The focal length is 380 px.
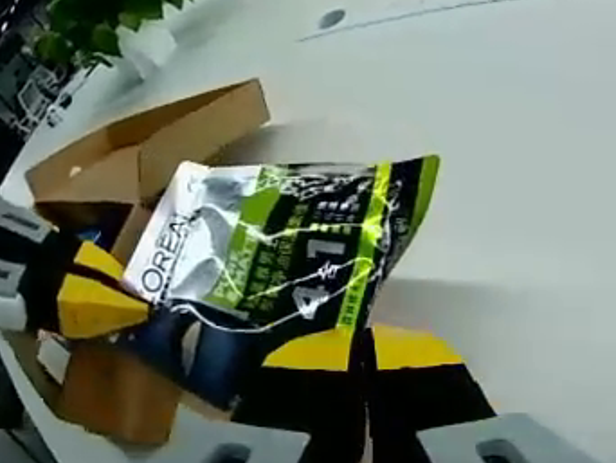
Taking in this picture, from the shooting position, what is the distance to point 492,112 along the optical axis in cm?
23.0

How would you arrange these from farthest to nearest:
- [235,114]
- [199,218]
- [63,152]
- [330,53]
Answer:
1. [63,152]
2. [330,53]
3. [235,114]
4. [199,218]

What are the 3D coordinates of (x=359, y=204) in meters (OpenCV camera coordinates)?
(0.021, -0.011, 0.154)

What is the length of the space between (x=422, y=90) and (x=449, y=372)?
0.249m

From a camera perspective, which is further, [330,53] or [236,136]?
[330,53]

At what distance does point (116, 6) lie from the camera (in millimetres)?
526

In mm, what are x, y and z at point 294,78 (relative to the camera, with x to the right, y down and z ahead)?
(-17, -162, 381)

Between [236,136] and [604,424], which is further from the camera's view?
[236,136]

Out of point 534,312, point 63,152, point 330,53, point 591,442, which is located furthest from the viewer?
point 63,152

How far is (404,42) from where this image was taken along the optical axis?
0.319 meters

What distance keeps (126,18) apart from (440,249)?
0.629m

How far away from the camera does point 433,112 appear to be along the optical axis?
25.9cm

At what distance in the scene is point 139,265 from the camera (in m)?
0.192

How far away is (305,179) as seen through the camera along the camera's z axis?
0.571 feet

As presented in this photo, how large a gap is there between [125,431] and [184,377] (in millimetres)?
102

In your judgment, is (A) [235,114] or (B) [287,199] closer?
(B) [287,199]

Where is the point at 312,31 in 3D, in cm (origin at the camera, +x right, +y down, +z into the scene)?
(0.0, -24.4, 42.0)

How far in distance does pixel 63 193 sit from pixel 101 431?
0.923 ft

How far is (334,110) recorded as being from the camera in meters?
0.318

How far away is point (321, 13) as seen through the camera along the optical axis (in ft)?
1.436

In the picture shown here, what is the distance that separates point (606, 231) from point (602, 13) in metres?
0.214

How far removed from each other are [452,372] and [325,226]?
89 millimetres

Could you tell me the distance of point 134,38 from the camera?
0.612 m
